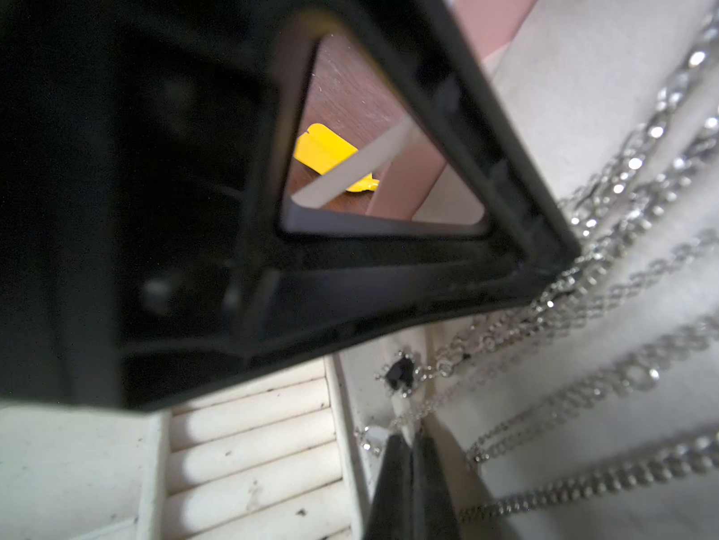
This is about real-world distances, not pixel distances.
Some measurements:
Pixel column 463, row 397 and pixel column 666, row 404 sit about 0.046 meters from each other.
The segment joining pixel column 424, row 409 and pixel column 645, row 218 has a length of 0.078 meters.
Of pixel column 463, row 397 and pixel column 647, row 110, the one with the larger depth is pixel column 463, row 397.
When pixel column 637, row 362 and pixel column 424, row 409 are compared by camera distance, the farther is pixel column 424, row 409.
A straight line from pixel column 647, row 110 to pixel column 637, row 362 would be 0.043 meters long.
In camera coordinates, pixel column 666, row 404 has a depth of 0.046 meters.
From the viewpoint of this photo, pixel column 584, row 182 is 0.059 meters away.
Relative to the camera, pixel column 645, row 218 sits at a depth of 0.048 meters.
